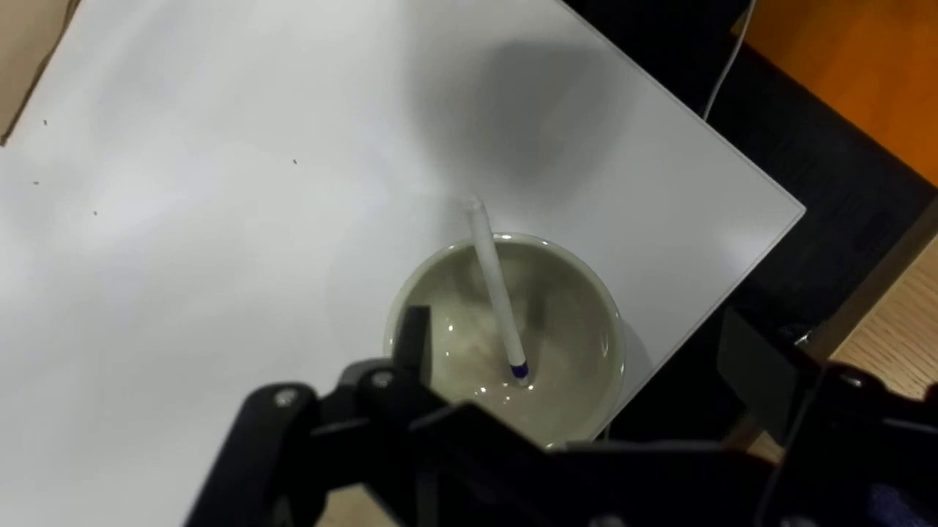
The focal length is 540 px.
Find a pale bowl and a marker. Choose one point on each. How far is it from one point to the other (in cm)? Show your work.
Pale bowl: at (571, 330), depth ≈ 33.1 cm
Marker: at (498, 293), depth ≈ 30.4 cm
Gap in the image plane ≈ 5.2 cm
Depth gap = 33.1 - 30.4 = 2.7 cm
Total distance = sqrt(gap in the image plane^2 + depth gap^2) = sqrt(5.2^2 + 2.7^2) = 5.9 cm
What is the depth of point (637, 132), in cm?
34.1
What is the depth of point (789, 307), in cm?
105.5
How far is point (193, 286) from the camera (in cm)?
36.1
